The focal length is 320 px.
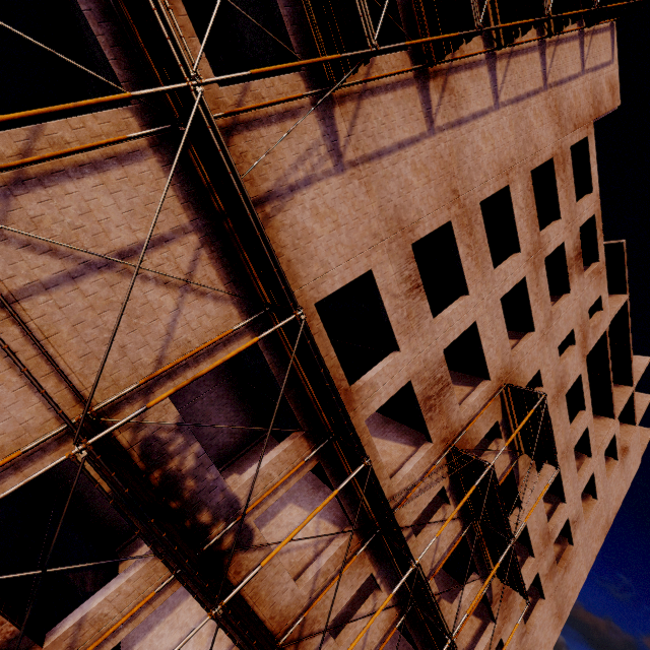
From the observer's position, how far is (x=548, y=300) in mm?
15781

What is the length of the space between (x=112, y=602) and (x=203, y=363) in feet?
16.6

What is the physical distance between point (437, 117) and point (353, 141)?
3691 mm

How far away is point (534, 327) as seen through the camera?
50.0 ft

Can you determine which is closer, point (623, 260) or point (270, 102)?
point (270, 102)

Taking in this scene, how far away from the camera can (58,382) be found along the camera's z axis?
5758 millimetres

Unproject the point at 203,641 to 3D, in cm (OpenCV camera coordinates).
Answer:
(-346, 901, 926)

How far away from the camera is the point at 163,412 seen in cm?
674

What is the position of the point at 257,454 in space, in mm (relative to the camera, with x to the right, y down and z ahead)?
(-3299, 6325, 15875)

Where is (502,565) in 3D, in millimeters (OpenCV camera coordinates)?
(7511, 10179, 13773)

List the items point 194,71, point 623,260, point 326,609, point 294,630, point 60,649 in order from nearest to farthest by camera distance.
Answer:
point 194,71, point 60,649, point 294,630, point 326,609, point 623,260

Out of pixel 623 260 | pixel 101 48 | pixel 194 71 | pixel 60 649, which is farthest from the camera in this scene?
pixel 623 260

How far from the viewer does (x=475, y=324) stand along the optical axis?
12.7 meters

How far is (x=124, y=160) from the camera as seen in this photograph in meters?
5.99

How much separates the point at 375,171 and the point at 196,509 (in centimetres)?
973

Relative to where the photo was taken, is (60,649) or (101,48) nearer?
(101,48)

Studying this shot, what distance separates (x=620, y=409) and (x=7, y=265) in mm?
33466

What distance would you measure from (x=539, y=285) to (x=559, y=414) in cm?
766

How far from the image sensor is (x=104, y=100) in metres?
4.36

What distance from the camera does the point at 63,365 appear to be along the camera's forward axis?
18.9 ft

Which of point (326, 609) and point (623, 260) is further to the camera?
point (623, 260)

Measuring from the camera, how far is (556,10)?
505 inches

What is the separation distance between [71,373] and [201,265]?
3.07 m
